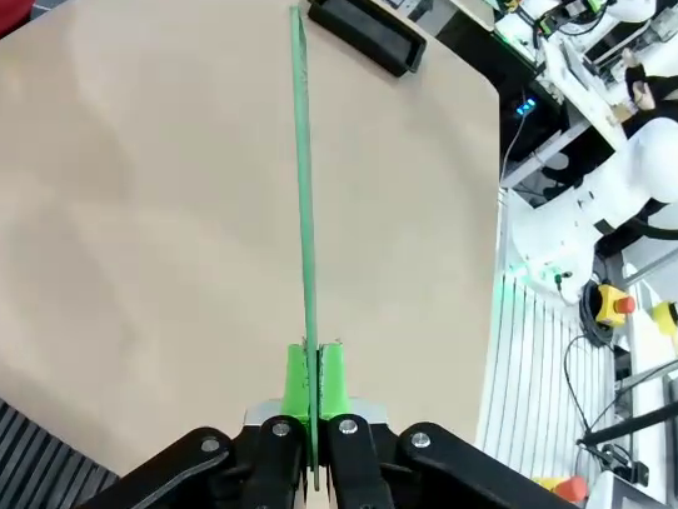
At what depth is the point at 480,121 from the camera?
71.5cm

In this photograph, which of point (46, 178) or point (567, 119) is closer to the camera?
point (46, 178)

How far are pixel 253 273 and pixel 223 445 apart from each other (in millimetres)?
262

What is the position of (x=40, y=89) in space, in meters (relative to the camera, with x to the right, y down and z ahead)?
(-0.263, -0.147, 0.321)

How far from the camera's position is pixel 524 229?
82.9 centimetres

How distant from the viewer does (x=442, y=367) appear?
41.3 centimetres

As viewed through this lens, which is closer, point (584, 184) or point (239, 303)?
point (239, 303)

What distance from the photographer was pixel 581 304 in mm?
867

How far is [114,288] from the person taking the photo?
0.946 ft

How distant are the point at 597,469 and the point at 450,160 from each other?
2.051 ft

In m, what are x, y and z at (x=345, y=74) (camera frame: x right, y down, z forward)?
(0.011, -0.238, 0.568)

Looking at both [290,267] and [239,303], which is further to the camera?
[290,267]

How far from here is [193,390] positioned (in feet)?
0.937

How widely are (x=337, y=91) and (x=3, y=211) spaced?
40.3 centimetres

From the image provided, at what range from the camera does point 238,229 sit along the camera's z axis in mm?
368

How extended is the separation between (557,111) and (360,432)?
2536mm

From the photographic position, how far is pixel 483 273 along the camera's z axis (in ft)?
1.692
